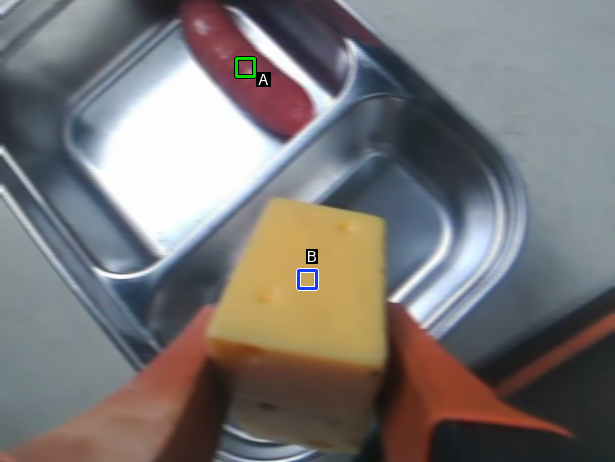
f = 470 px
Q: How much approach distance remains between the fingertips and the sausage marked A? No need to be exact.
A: Estimated 13 cm.
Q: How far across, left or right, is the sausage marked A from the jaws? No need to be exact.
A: Best guess: 3 cm left.
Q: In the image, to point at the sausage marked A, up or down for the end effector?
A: Head up to aim at the sausage marked A.
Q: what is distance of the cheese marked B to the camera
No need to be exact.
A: Its depth is about 10 cm.
